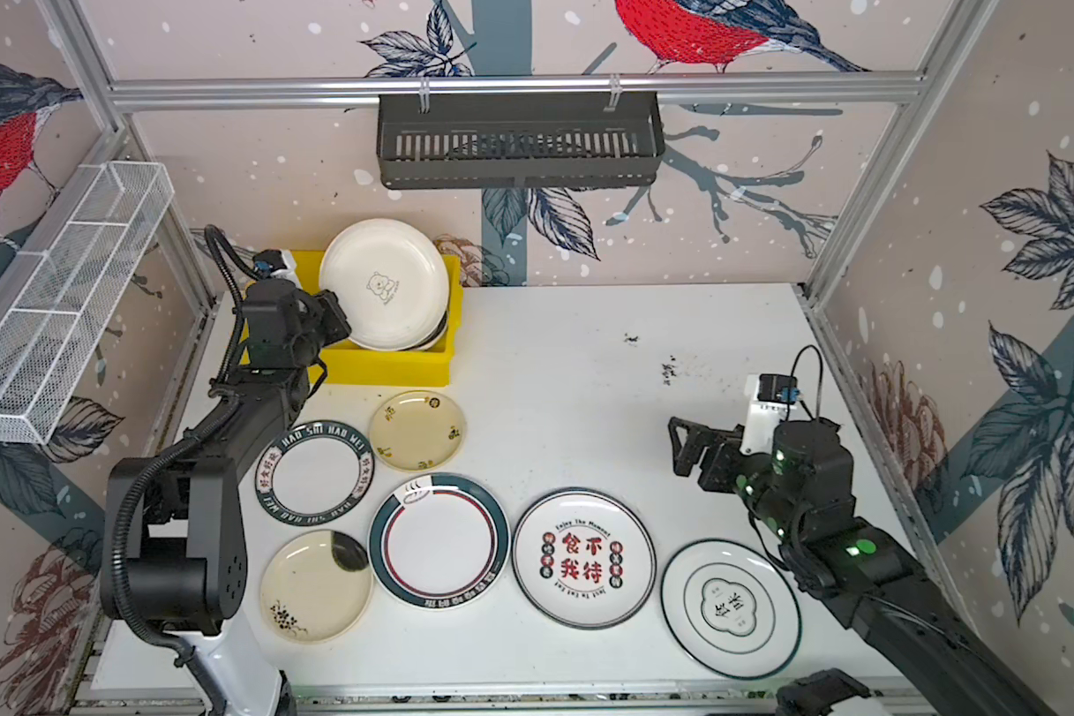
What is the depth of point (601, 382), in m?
1.11
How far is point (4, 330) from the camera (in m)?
0.71
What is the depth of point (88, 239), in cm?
88.3
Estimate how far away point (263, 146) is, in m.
1.05
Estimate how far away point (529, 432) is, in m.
1.05
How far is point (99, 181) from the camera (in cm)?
91.0
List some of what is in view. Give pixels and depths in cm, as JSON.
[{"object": "black hanging basket", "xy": [521, 140], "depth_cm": 108.6}, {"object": "white wire mesh basket", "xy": [71, 282], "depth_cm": 82.7}]
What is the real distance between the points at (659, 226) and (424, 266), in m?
0.47
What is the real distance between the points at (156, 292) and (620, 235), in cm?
85.7
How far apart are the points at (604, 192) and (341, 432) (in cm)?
61.1
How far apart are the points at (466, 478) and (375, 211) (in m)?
0.49
